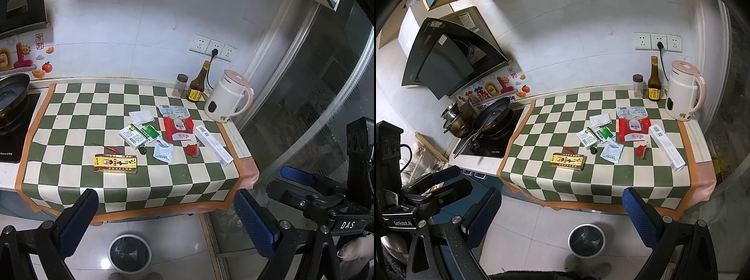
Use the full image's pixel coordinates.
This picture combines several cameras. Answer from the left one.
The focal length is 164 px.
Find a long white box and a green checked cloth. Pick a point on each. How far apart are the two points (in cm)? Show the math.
Long white box: pixel (214, 145), depth ≈ 55.1 cm
Green checked cloth: pixel (76, 174), depth ≈ 37.1 cm
Gap in the image plane ≈ 40.6 cm
Depth gap = 55.1 - 37.1 = 18.0 cm
Total distance = √(gap in the image plane² + depth gap²) = √(40.6² + 18.0²) = 44.4 cm
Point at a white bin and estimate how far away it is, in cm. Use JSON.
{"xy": [129, 253], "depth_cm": 89.1}
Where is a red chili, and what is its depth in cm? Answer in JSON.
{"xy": [113, 149], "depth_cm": 44.6}
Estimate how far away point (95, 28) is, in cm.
51.7
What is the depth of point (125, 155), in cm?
44.9
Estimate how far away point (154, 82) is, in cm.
66.5
